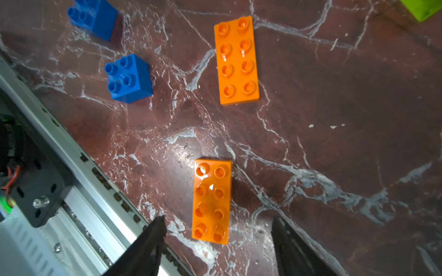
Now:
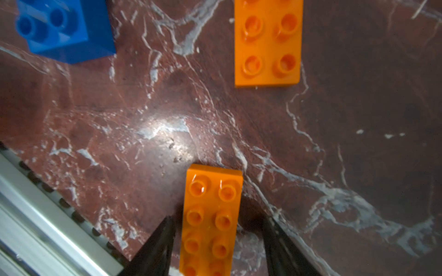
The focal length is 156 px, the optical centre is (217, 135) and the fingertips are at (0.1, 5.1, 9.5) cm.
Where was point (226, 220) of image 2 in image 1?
[221, 192]
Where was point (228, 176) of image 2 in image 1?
[221, 162]
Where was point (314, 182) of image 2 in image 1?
[284, 165]
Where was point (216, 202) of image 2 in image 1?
[213, 180]
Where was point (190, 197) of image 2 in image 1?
[196, 178]
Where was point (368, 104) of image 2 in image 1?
[313, 106]
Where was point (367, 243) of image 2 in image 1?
[336, 213]
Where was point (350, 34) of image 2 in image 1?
[291, 65]
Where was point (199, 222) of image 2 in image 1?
[202, 195]
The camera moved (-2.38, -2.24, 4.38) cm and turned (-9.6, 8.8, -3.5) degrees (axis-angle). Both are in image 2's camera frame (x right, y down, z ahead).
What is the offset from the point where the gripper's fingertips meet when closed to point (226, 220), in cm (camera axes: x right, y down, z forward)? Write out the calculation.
In image 1: (221, 192)
Lens distortion: small
Without the rotation = (221, 192) rotated by (9.6, -8.8, 3.5) degrees = (195, 164)
Shift in y = 164 - 220 = -56 px
Pixels from centre = 164 - 135 = 29 px
Depth = (focal length × move down - pixels from centre × move ahead) / shift = (156 × (-2.24) - 29 × 4.38) / (-56) = (-349.44 - 127.02) / (-56) = -476.46 / (-56) = 8.5 cm
Right of the camera ≈ 0.5 cm
Down from the camera ≈ 4.3 cm
From the fingertips = (right, down, depth) - fingertips = (0.5, 4.3, 8.5) - (0.1, 5.1, 9.5) = (0.4, -0.8, -1.0) cm
Is that point where the fingertips would close? maybe
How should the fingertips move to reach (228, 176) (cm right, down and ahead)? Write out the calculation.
In image 1: (221, 162)
Lens distortion: small
Without the rotation = (221, 162) rotated by (9.6, -8.8, 3.5) degrees = (196, 135)
Shift in y = 135 - 176 = -41 px
Pixels from centre = 135 - 135 = 0 px
Depth = (focal length × move down - pixels from centre × move ahead) / shift = (156 × (-2.24) - 0 × 4.38) / (-41) = (-349.44 - 0) / (-41) = -349.44 / (-41) = 8.5 cm
Right of the camera = (x - centre x) × depth / focal length = (228 - 217) × 8.5 / 156 = 0.6 cm
Down from the camera = (y - centre y) × depth / focal length = (176 - 135) × 8.5 / 156 = 2.2 cm
From the fingertips = (right, down, depth) - fingertips = (0.6, 2.2, 8.5) - (0.1, 5.1, 9.5) = (0.5, -2.9, -1.0) cm
Is that point where the fingertips would close? no
